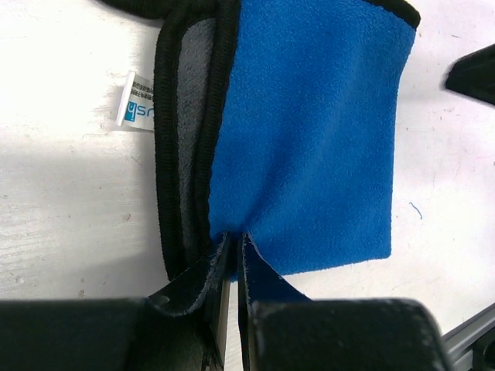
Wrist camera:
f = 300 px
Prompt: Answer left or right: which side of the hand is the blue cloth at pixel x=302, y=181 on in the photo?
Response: right

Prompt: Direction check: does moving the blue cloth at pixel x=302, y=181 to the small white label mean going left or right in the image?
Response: left

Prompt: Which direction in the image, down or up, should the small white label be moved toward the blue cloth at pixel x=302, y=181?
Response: down

